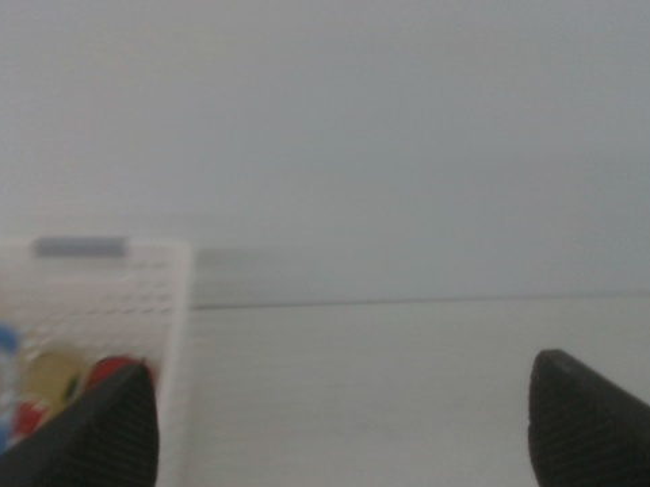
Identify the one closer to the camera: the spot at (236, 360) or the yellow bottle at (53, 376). yellow bottle at (53, 376)
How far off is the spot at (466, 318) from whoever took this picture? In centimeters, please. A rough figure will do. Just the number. 67
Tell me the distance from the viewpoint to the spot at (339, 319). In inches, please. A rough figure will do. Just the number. 26
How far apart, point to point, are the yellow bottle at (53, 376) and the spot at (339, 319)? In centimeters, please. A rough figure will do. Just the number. 28
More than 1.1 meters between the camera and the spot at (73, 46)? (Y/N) N
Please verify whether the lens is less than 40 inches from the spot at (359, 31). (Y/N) Y
